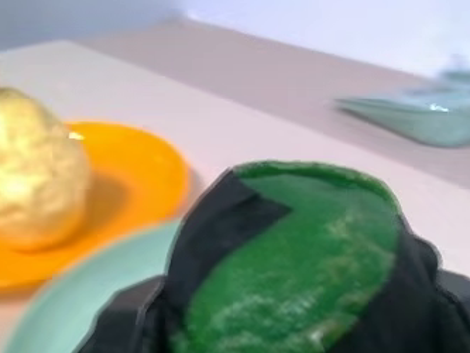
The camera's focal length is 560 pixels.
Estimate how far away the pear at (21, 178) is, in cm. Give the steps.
True span ≈ 7.4 cm
Edges: (2, 240), (44, 107)
Apparent span = √((44 - 2)² + (240 - 107)²) = 139 px
Distance from the camera = focal length · true span / apparent span = 560 · 7.4 / 139 = 29.8 cm
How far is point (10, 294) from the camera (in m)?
0.283
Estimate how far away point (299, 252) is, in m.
0.070
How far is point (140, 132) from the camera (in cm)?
39.4
